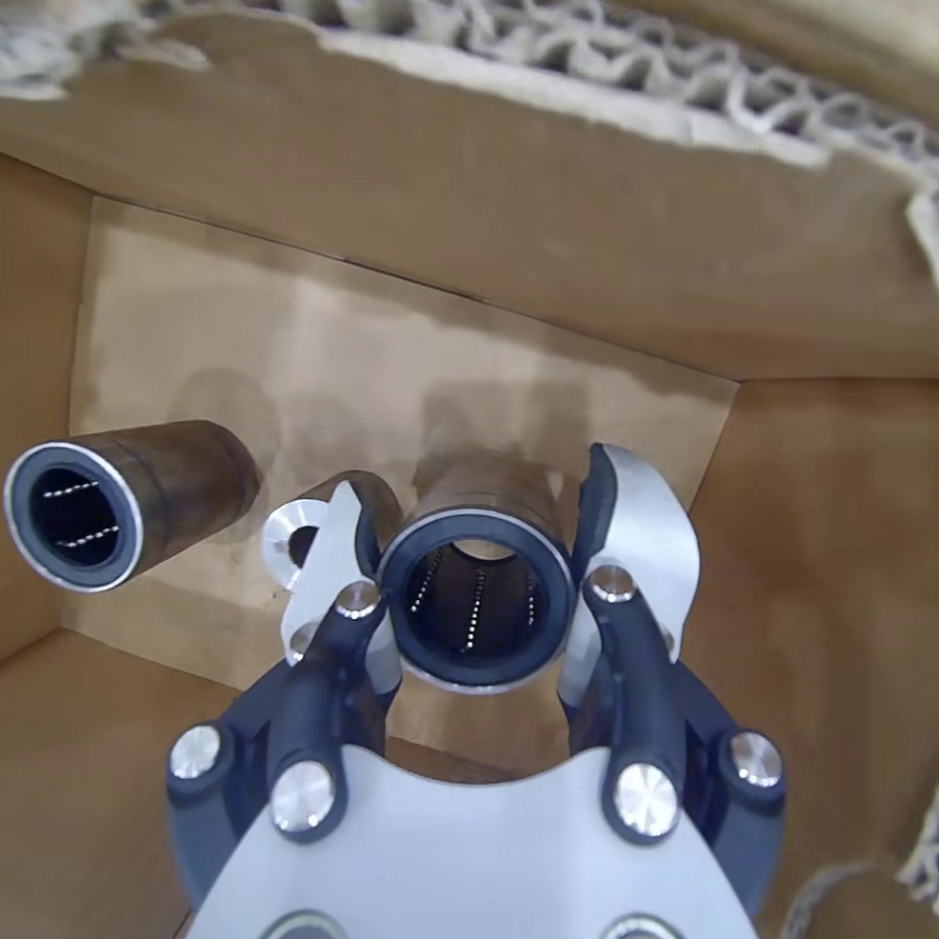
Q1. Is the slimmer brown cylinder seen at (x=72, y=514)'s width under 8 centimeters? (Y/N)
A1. Y.

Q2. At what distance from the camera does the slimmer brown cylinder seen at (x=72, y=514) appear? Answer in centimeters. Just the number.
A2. 15.5

